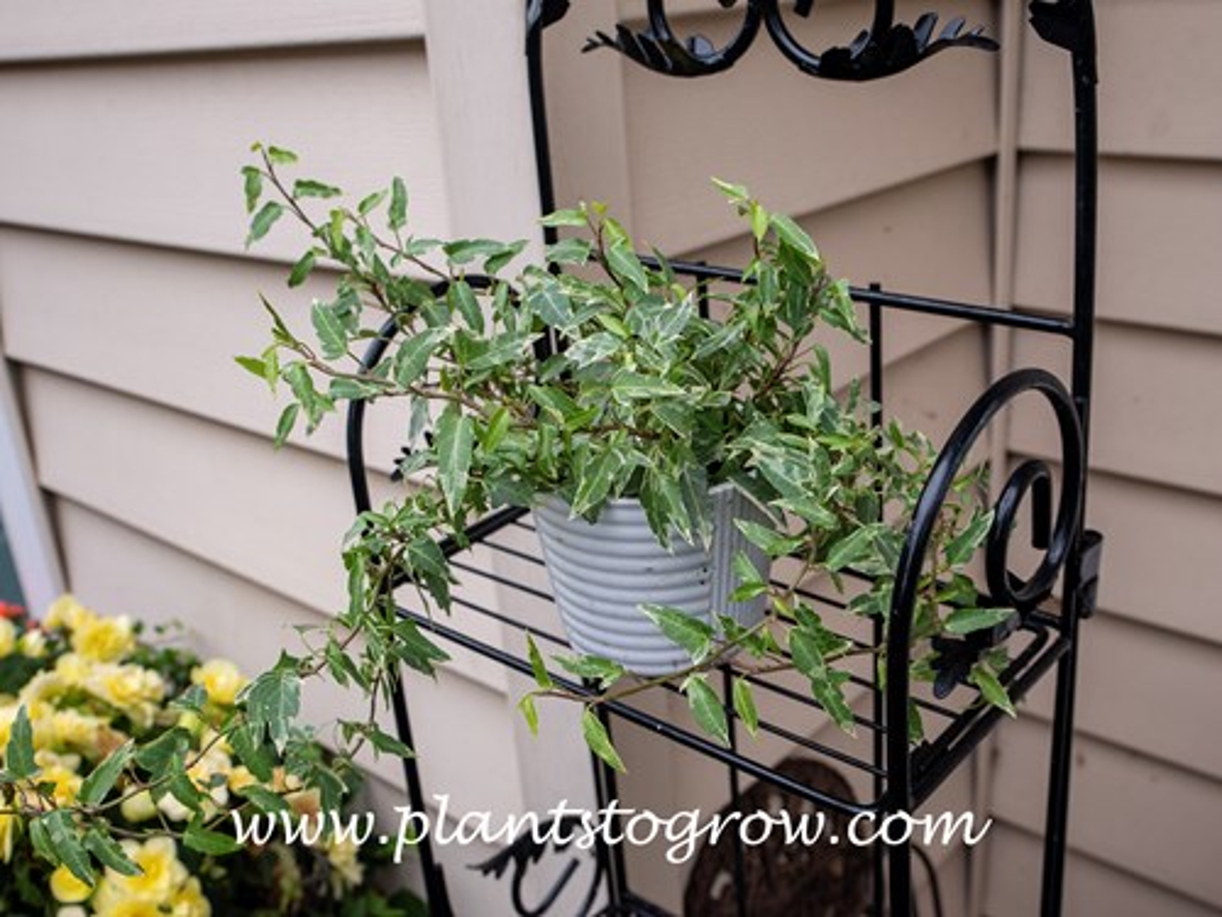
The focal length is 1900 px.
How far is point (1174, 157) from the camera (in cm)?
157.4
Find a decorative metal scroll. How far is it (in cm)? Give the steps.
Pixel: (1000, 531)
Opposite edges: (898, 751), (1059, 385)
Span in the image = sqrt((1059 - 898)^2 + (751 - 385)^2) = 400 px
Actual span: about 21.7 cm
Distance = focal length * actual span / span in the image = 1900 * 21.7 / 400 = 103.1 cm
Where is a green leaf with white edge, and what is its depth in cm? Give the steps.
Pixel: (453, 456)
Opposite edges: (453, 404), (453, 514)
Span in the image = 514 - 404 = 110 px
Actual span: about 6.1 cm
Distance = focal length * actual span / span in the image = 1900 * 6.1 / 110 = 105.4 cm
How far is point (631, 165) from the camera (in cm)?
136.0
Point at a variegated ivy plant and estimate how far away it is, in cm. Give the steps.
Pixel: (607, 426)
Opposite edges: (255, 235), (1003, 610)
Span in the image = sqrt((1003 - 255)^2 + (610 - 235)^2) = 837 px
Actual span: about 47.9 cm
Distance = focal length * actual span / span in the image = 1900 * 47.9 / 837 = 108.7 cm
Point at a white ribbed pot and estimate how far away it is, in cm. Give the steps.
Pixel: (641, 578)
Opposite edges: (553, 583), (766, 568)
Span in the image = sqrt((766 - 553)^2 + (583 - 568)^2) = 214 px
Actual span: about 12.5 cm
Distance = focal length * actual span / span in the image = 1900 * 12.5 / 214 = 111.0 cm
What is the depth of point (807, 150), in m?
1.536
